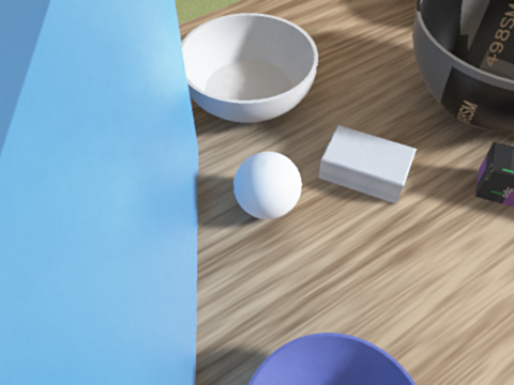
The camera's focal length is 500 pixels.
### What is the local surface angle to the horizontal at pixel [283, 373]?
~49°

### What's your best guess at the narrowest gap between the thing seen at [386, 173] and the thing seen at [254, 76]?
~31 mm

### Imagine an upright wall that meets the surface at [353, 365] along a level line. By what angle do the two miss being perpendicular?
~48°

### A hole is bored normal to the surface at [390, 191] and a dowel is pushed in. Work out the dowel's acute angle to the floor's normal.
~90°

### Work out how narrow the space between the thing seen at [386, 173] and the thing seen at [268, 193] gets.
~19 mm

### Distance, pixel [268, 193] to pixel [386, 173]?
~76 mm

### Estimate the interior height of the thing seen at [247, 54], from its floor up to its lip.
~30 mm

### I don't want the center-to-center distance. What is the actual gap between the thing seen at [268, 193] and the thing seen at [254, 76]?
~33 mm

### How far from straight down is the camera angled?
~37°

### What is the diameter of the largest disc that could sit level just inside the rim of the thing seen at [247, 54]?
~91 mm

